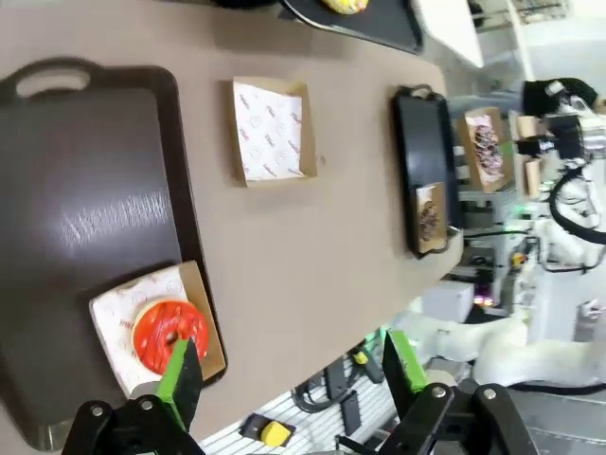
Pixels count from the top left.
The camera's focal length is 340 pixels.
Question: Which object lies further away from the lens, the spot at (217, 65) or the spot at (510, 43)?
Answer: spot at (510, 43)

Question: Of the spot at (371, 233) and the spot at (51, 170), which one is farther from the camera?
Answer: spot at (371, 233)

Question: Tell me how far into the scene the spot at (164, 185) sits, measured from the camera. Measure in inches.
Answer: 14.6

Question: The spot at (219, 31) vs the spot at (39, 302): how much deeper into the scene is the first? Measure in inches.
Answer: 5.1

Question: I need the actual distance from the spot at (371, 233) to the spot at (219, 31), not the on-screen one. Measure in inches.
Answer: 17.5

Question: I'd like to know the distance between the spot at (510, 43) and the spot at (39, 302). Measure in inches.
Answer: 170.9

